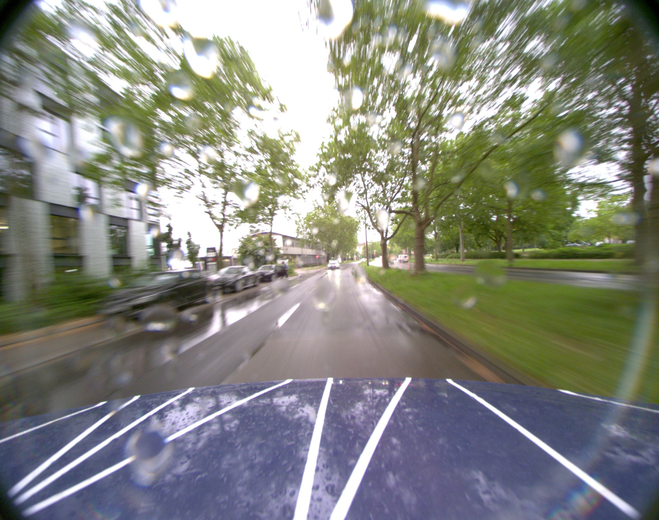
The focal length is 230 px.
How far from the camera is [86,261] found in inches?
687

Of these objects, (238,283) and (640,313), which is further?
(238,283)

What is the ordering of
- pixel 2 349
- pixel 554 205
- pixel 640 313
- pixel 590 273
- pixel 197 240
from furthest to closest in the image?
pixel 197 240 → pixel 554 205 → pixel 590 273 → pixel 2 349 → pixel 640 313

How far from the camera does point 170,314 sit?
730 centimetres

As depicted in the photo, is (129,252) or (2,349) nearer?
(2,349)

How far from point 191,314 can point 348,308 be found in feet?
18.9

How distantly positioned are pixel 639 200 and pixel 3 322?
14.5 m

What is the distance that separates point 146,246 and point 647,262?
100ft

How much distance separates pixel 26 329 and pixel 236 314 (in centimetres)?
504

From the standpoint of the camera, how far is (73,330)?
21.9 feet

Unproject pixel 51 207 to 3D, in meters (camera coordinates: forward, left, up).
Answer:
(15.57, 18.79, 3.70)

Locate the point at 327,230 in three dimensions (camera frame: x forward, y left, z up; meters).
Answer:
(52.97, 0.67, 7.24)

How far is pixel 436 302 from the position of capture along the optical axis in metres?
8.41

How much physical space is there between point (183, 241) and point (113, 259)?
5.36m

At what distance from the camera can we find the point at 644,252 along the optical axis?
373 centimetres

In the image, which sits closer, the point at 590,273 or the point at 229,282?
the point at 229,282

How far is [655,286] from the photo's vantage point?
3.63m

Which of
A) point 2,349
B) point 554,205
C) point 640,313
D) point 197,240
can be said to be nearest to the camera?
point 640,313

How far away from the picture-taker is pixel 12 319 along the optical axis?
6077 mm

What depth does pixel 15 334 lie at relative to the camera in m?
5.90

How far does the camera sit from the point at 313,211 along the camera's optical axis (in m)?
57.3

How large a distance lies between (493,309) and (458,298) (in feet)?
6.23

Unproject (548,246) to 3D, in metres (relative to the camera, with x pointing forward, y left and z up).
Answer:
(29.77, -28.02, 2.02)
